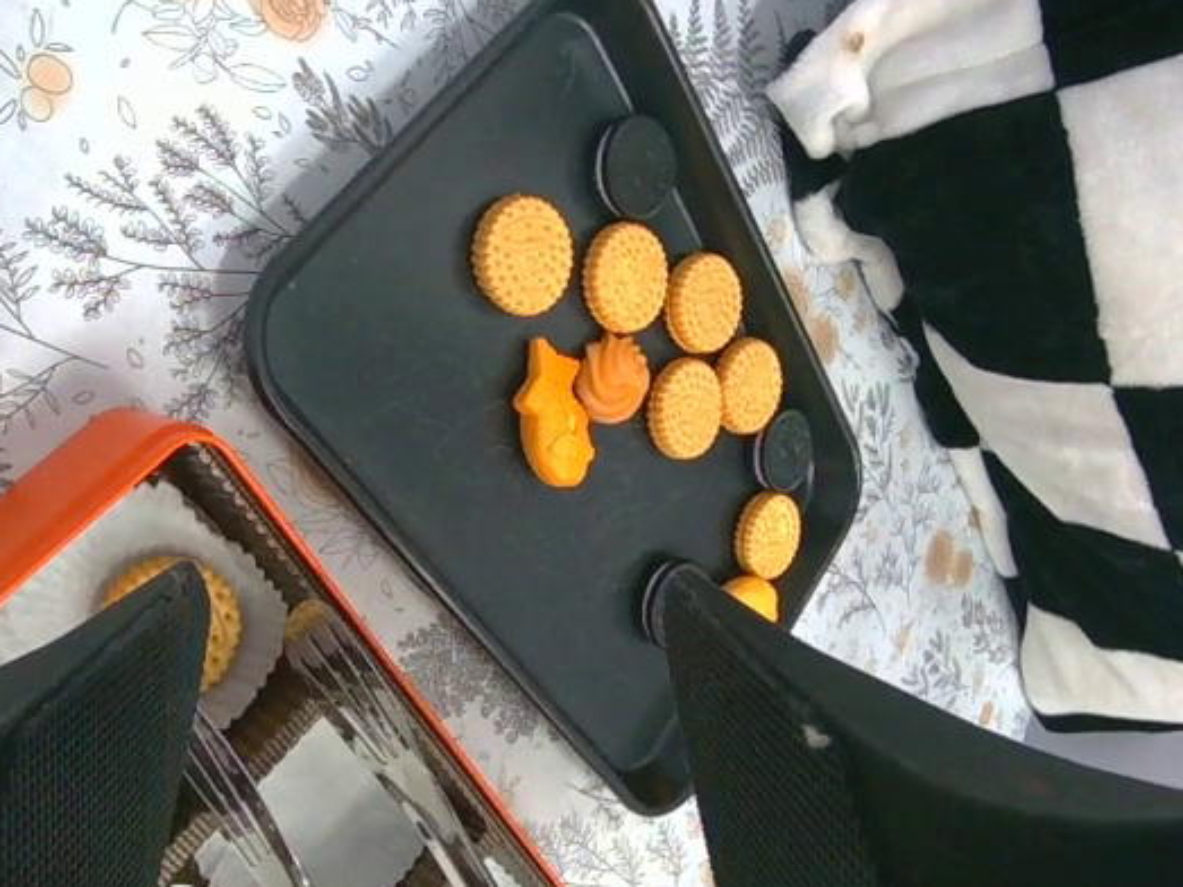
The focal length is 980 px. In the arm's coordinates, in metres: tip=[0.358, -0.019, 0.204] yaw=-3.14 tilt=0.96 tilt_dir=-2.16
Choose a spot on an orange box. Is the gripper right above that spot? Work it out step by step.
Orange box: pixel (132, 446)
Where the gripper would land: (106, 472)
Gap right in the image: about 0.009 m
Gap up in the image: about 0.006 m
Image right, in the arm's axes = (cos(yaw), sin(yaw)) = (cos(-3.14), sin(-3.14)) = (-1.000, -0.002)
Image up, in the arm's axes = (-sin(yaw), cos(yaw)) = (0.002, -1.000)
Move = gap right * image right + gap up * image up = 0.009 * (-1.000, -0.002) + 0.006 * (0.002, -1.000) = (-0.009, -0.006) m
New position = tip + move = (0.358, -0.019) + (-0.009, -0.006) = (0.349, -0.025) m
Distance to move = sqrt((-0.009)^2 + (-0.006)^2) = 0.011 m
Lined up (within 0.02 m)? 0.011 < 0.02, so yes
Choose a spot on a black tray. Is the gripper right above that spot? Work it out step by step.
Black tray: pixel (385, 347)
Where the gripper would land: (106, 472)
Gap right in the image: about 0.124 m
Gap up in the image: about 0.033 m
Image right, in the arm's axes = (cos(yaw), sin(yaw)) = (cos(-3.14), sin(-3.14)) = (-1.000, -0.002)
Image up, in the arm's axes = (-sin(yaw), cos(yaw)) = (0.002, -1.000)
Move = gap right * image right + gap up * image up = 0.124 * (-1.000, -0.002) + 0.033 * (0.002, -1.000) = (-0.124, -0.033) m
New position = tip + move = (0.358, -0.019) + (-0.124, -0.033) = (0.234, -0.052) m
Distance to move = sqrt((-0.124)^2 + (-0.033)^2) = 0.128 m
Lined up (within 0.02 m)? 0.128 >= 0.02, so no
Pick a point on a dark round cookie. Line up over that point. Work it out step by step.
Dark round cookie: pixel (636, 148)
Where the gripper would land: (106, 472)
Gap right in the image: about 0.244 m
Gap up in the image: about 0.119 m
Image right, in the arm's axes = (cos(yaw), sin(yaw)) = (cos(-3.14), sin(-3.14)) = (-1.000, -0.002)
Image up, in the arm's axes = (-sin(yaw), cos(yaw)) = (0.002, -1.000)
Move = gap right * image right + gap up * image up = 0.244 * (-1.000, -0.002) + 0.119 * (0.002, -1.000) = (-0.244, -0.119) m
New position = tip + move = (0.358, -0.019) + (-0.244, -0.119) = (0.114, -0.138) m
Distance to move = sqrt((-0.244)^2 + (-0.119)^2) = 0.271 m
Lined up already (within 0.02 m)? 0.271 >= 0.02, so no
